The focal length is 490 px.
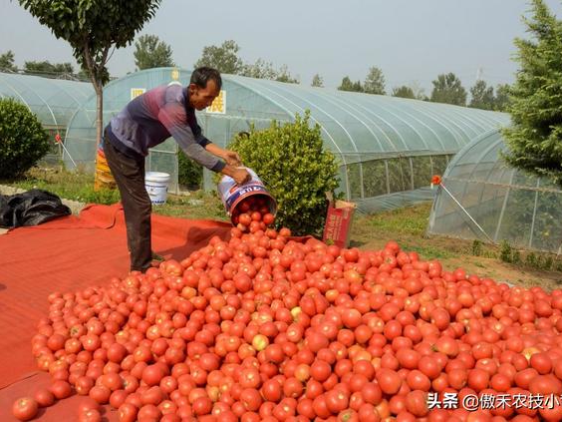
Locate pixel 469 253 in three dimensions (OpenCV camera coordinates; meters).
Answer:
(3.46, 0.78, 8.98)

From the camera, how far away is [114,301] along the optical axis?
407cm

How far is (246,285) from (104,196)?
714cm

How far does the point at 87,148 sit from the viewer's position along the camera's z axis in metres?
16.7

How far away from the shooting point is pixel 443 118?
65.3 ft

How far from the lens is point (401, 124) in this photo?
16.3 metres

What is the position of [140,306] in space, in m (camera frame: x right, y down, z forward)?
(-1.08, 0.74, 3.80)

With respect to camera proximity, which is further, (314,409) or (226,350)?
(226,350)

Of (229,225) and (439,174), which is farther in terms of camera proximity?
(439,174)

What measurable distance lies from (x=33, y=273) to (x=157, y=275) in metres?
2.18

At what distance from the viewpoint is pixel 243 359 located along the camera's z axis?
3.14m

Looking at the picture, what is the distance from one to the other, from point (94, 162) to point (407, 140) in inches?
411

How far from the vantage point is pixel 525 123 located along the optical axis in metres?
6.65

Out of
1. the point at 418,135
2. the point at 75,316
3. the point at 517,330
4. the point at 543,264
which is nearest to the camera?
the point at 517,330

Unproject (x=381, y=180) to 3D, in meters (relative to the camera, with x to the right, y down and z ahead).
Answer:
(2.75, -0.85, 13.48)

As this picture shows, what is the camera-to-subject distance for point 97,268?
19.4 ft

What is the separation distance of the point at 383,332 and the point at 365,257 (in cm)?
110

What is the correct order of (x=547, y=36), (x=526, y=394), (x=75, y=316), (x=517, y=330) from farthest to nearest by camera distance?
(x=547, y=36)
(x=75, y=316)
(x=517, y=330)
(x=526, y=394)

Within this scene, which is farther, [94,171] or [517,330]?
[94,171]

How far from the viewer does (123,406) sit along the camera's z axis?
2881 millimetres

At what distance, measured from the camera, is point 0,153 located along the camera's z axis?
13.0 meters

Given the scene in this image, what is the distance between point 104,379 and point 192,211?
7.95 meters

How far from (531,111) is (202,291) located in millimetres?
5159
